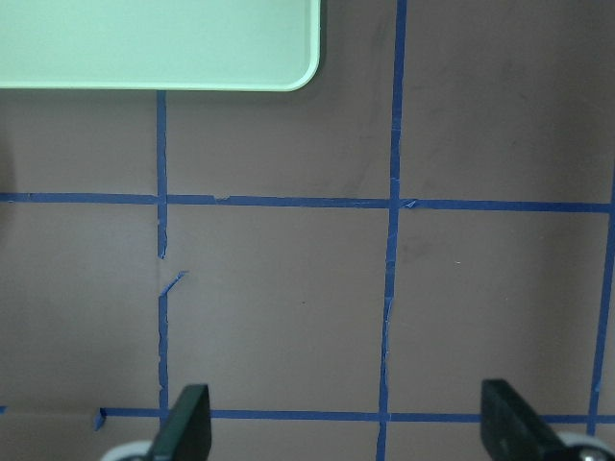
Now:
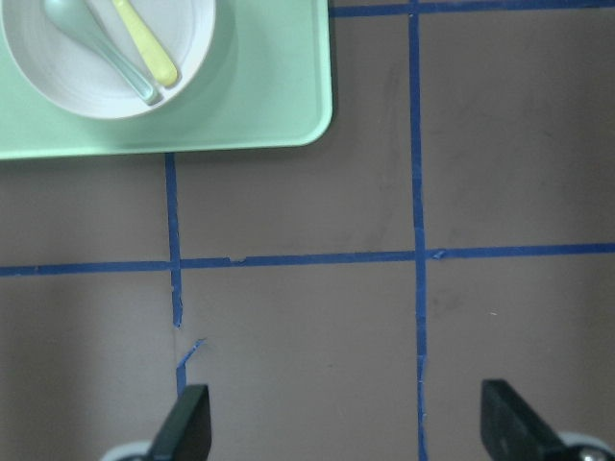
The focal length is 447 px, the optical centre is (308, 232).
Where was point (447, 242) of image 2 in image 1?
[420, 193]
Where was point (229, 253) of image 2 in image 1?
[213, 191]
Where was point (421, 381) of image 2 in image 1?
[387, 322]
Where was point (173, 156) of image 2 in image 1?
[165, 94]
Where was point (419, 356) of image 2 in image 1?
[386, 298]
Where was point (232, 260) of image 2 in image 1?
[216, 198]
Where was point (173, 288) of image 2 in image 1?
[159, 221]
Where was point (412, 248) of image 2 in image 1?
[387, 196]
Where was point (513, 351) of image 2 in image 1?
[474, 299]
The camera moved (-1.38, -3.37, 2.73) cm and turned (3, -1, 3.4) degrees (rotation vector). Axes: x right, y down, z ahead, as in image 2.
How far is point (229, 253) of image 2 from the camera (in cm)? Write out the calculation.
In image 1: (213, 191)
Lens distortion: small
Corrected for the turn = (213, 191) rotated by (-3, 1, -3.4) degrees = (220, 220)
Shift in y = 220 - 253 = -33 px
Pixels from centre = 220 - 232 = -12 px
Depth = (focal length * move down - pixels from centre * move ahead) / shift = (447 * (-3.37) - (-12) * 2.73) / (-33) = (-1506.39 - (-32.76)) / (-33) = -1473.63 / (-33) = 44.7 cm
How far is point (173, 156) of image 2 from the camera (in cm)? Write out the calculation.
In image 1: (165, 94)
Lens distortion: small
Corrected for the turn = (165, 94) rotated by (-3, 1, -3.4) degrees = (168, 128)
Shift in y = 128 - 156 = -28 px
Pixels from centre = 128 - 232 = -104 px
Depth = (focal length * move down - pixels from centre * move ahead) / shift = (447 * (-3.37) - (-104) * 2.73) / (-28) = (-1506.39 - (-283.92)) / (-28) = -1222.47 / (-28) = 43.7 cm
